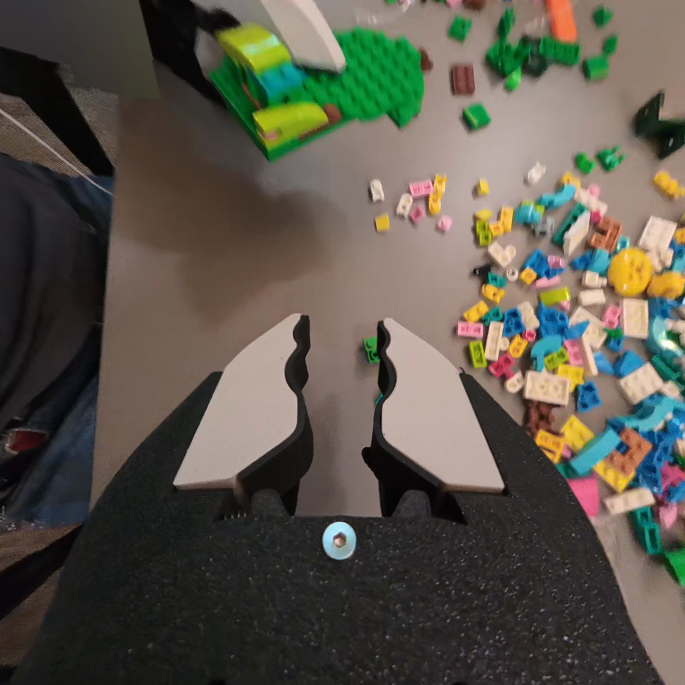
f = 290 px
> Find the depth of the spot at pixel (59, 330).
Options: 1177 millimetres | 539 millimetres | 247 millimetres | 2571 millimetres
247 millimetres
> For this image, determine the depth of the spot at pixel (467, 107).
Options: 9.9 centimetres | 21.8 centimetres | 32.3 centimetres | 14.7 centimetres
21.8 centimetres
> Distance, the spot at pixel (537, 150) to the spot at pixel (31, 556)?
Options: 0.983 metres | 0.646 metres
0.646 metres
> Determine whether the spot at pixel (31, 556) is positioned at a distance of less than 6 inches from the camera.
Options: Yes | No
No
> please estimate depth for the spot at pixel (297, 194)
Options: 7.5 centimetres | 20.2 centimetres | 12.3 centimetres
20.2 centimetres
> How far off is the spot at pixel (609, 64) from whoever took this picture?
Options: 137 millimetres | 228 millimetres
228 millimetres
